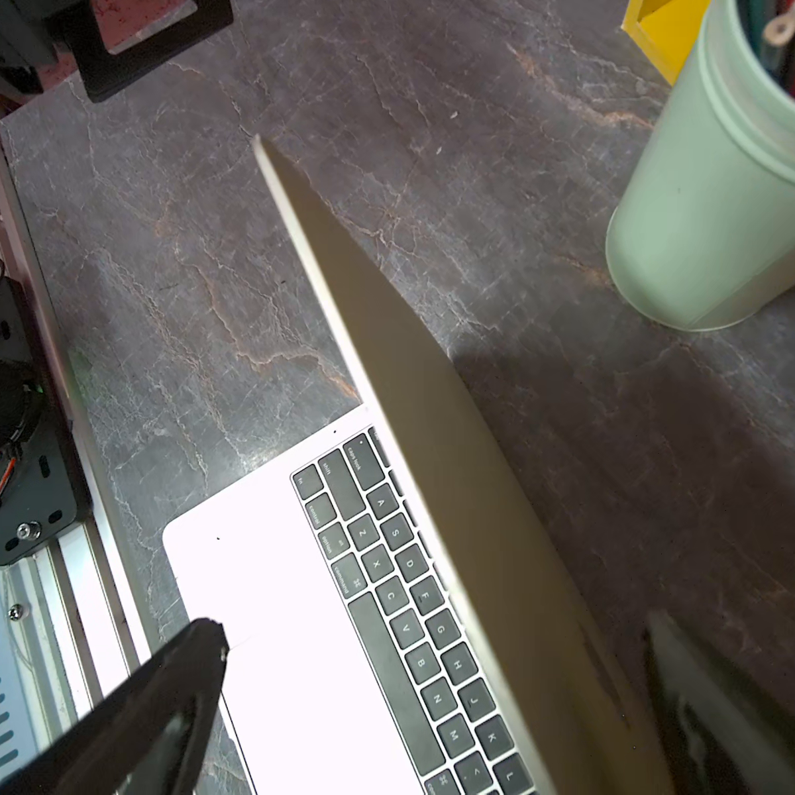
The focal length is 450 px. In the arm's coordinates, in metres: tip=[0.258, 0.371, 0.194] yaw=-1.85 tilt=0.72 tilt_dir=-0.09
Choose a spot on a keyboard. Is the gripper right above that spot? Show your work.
Keyboard: pixel (436, 691)
Where the gripper would land: (475, 554)
Error right in the picture ~ -0.023 m
Error up in the picture ~ -0.070 m
Picture right, in the arm's axes = (cos(yaw), sin(yaw)) = (cos(-1.85), sin(-1.85)) = (-0.276, -0.961)
Picture up, in the arm's axes = (-sin(yaw), cos(yaw)) = (0.961, -0.276)
Move = error right * picture right + error up * picture up = -0.023 * (-0.276, -0.961) + (-0.070) * (0.961, -0.276) = (-0.061, 0.041) m
Goal = tip + move = (0.258, 0.371) + (-0.061, 0.041) = (0.197, 0.412) m
Distance to move = sqrt((-0.061)**2 + 0.041**2) = 0.073 m
Lined up (within 0.02 m)? 0.073 >= 0.02, so no
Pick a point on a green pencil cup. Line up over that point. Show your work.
Green pencil cup: pixel (758, 189)
Where the gripper would land: (475, 554)
Error right in the picture ~ 0.112 m
Error up in the picture ~ 0.132 m
Picture right, in the arm's axes = (cos(yaw), sin(yaw)) = (cos(-1.85), sin(-1.85)) = (-0.276, -0.961)
Picture up, in the arm's axes = (-sin(yaw), cos(yaw)) = (0.961, -0.276)
Move = error right * picture right + error up * picture up = 0.112 * (-0.276, -0.961) + 0.132 * (0.961, -0.276) = (0.096, -0.144) m
Goal = tip + move = (0.258, 0.371) + (0.096, -0.144) = (0.354, 0.227) m
Distance to move = sqrt(0.096**2 + (-0.144)**2) = 0.173 m
Lined up before the move (within 0.02 m)? 0.173 >= 0.02, so no
